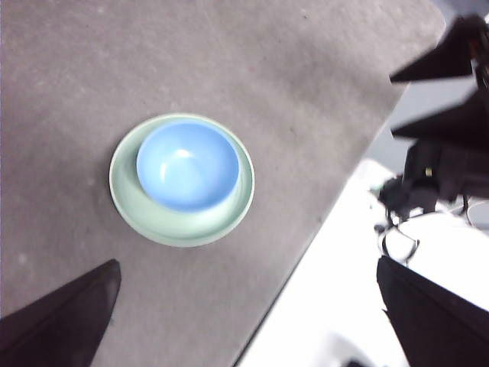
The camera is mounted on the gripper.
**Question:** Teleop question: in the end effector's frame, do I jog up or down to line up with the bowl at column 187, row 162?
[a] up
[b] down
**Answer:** b

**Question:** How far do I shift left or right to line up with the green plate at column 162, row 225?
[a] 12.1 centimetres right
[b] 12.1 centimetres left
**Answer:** b

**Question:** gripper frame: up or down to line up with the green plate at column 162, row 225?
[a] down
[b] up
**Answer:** a

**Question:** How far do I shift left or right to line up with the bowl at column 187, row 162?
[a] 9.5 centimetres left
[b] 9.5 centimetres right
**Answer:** a

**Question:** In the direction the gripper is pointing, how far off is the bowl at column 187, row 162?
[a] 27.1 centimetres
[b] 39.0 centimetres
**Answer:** b

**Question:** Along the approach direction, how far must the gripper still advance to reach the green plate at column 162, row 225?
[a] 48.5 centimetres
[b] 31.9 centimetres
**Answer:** b

